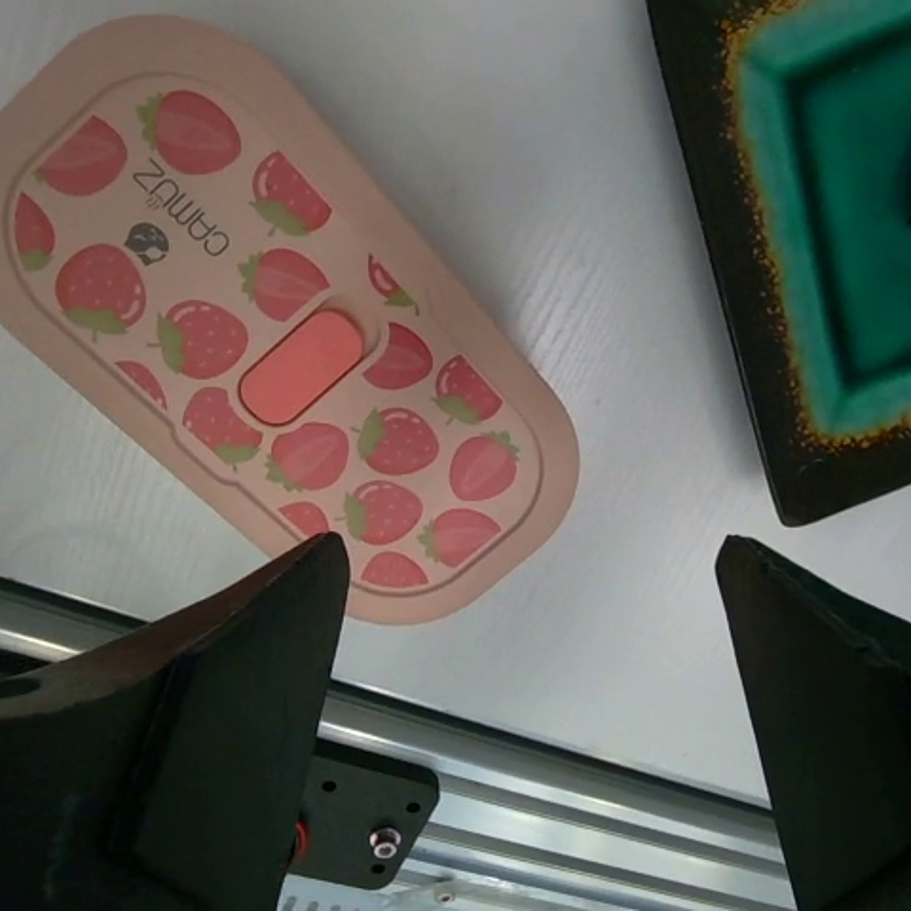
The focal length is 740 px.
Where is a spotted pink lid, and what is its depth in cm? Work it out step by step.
Location: (196, 257)
Opposite edges: (30, 86), (512, 568)
Size in the image = sqrt((512 - 30)**2 + (568 - 86)**2) = 682 px
Physical size ~ 18.9 cm
Distance from the camera = focal length * physical size / size in the image = 740 * 18.9 / 682 = 20.5 cm
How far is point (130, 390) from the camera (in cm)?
21.1
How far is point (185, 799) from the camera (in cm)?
8.0
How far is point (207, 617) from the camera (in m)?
0.099
